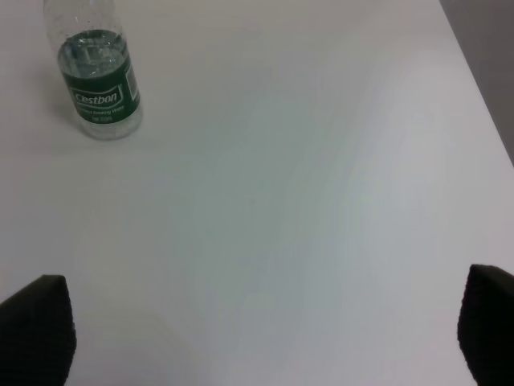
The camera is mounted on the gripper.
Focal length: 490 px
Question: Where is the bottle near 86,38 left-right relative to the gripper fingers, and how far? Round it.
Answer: Roughly 12 centimetres left for the bottle near 86,38.

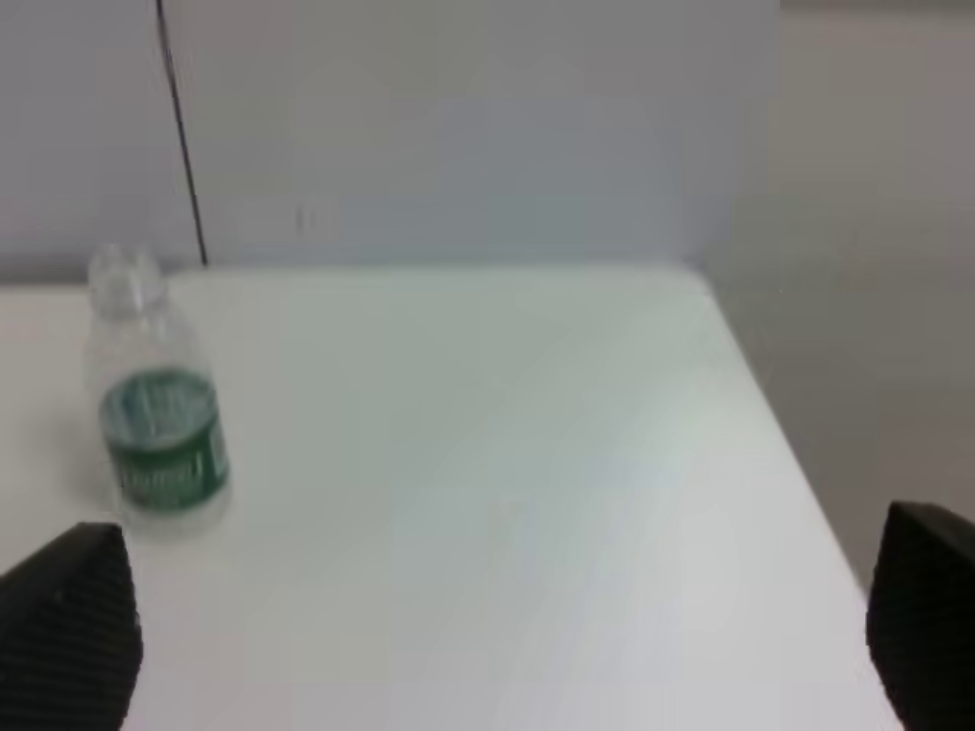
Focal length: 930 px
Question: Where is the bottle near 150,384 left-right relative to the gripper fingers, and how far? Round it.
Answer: Roughly 16 centimetres left for the bottle near 150,384.

